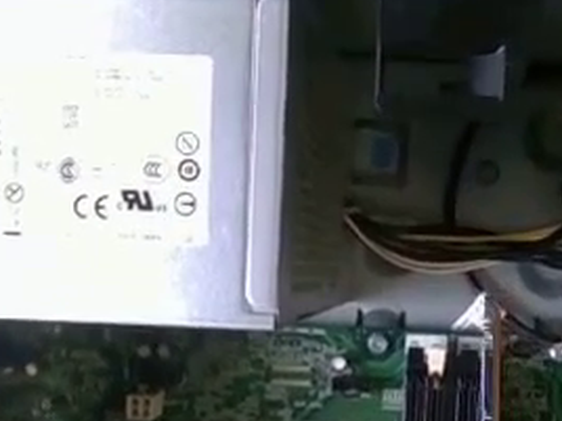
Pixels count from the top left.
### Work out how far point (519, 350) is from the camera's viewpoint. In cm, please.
approximately 31.1 centimeters

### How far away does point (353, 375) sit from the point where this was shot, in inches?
approximately 12.7 inches

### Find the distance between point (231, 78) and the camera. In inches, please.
approximately 7.6 inches

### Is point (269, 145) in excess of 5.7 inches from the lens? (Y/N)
Y

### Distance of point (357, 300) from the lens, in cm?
approximately 33.6 centimeters

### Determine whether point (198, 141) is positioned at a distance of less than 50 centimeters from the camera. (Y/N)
Y

